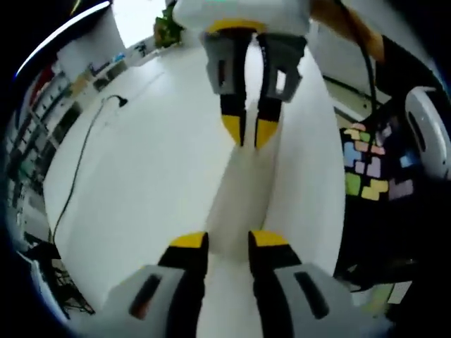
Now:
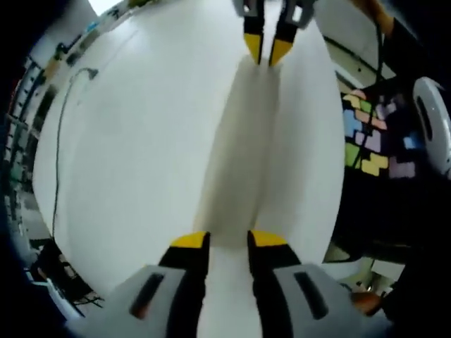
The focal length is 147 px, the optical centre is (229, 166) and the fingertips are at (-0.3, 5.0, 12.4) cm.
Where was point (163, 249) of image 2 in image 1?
[163, 249]
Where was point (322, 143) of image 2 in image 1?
[322, 173]
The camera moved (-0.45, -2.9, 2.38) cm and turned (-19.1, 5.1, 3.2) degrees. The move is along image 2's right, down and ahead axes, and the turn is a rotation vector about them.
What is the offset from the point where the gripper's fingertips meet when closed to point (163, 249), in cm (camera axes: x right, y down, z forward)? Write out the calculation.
Same point in image 1: (163, 249)
Lens distortion: too large to triangulate
Depth ≈ 14.9 cm
Right of the camera ≈ -8.2 cm
Down from the camera ≈ 10.3 cm
From the fingertips = (right, down, depth) - fingertips = (-8.2, 10.3, 14.9) - (-0.3, 5.0, 12.4) = (-7.9, 5.3, 2.5) cm
Between the fingers? no
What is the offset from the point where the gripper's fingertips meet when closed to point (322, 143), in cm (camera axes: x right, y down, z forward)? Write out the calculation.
Same point in image 1: (322, 173)
Lens distortion: too large to triangulate
Depth ≈ 16.4 cm
Right of the camera ≈ 12.2 cm
Down from the camera ≈ -3.1 cm
From the fingertips = (right, down, depth) - fingertips = (12.2, -3.1, 16.4) - (-0.3, 5.0, 12.4) = (12.5, -8.1, 4.0) cm
Between the fingers? no
